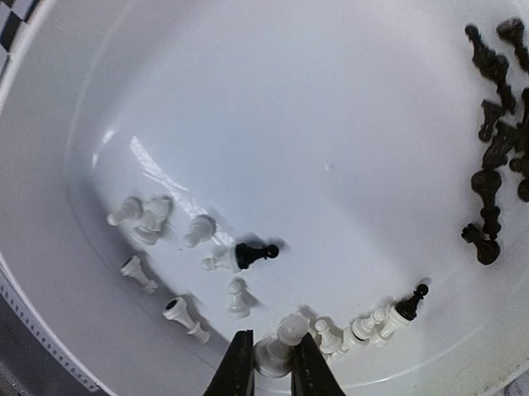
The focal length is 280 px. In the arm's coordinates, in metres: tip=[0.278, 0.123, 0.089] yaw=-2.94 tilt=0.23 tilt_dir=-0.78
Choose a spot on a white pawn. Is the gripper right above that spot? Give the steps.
White pawn: pixel (131, 270)
Where the gripper would land: (273, 345)
Offset right in the image ≈ -0.105 m
Offset up in the image ≈ -0.011 m (measured parallel to the ground, though from here the point appears above the landing spot)
Image right, in the arm's axes = (cos(yaw), sin(yaw)) = (cos(-2.94), sin(-2.94)) = (-0.980, -0.200)
Image up, in the arm's axes = (-sin(yaw), cos(yaw)) = (0.200, -0.980)
Move = offset right × image right + offset up × image up = -0.105 × (-0.980, -0.200) + (-0.011) × (0.200, -0.980) = (0.101, 0.032) m
Goal = tip + move = (0.278, 0.123) + (0.101, 0.032) = (0.379, 0.155) m
Distance to move = √(0.101² + 0.032²) = 0.106 m
Lined up (within 0.02 m)? 0.106 ≥ 0.02, so no
